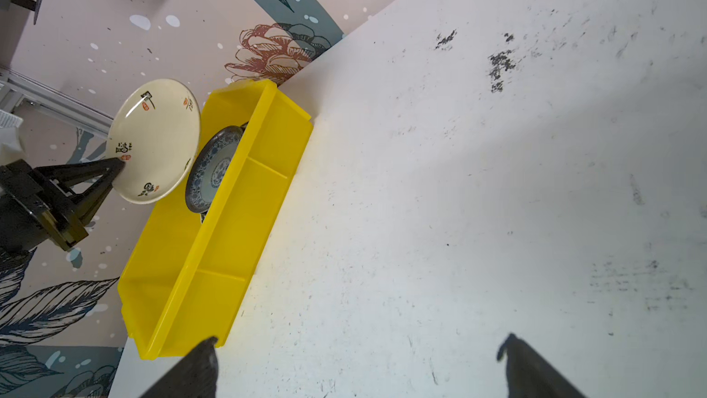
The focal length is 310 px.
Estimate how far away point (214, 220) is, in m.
0.392
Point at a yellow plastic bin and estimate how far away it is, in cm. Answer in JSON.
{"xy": [187, 273], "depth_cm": 37.9}
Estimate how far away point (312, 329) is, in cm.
34.3
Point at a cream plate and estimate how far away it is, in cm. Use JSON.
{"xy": [154, 128], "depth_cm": 41.7}
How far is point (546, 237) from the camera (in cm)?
23.2
